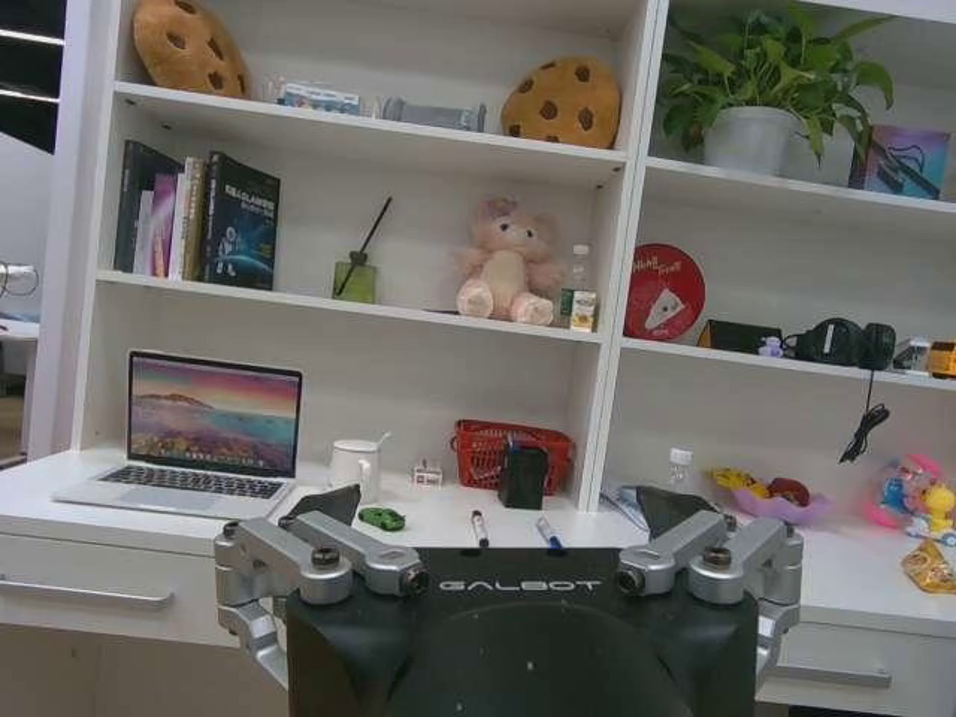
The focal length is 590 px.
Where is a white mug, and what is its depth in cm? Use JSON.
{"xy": [353, 456], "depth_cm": 98.6}
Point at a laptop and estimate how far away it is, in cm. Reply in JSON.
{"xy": [211, 424], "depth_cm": 101.9}
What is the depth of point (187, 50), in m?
1.07
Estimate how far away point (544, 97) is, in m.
1.20
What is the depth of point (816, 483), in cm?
138.9
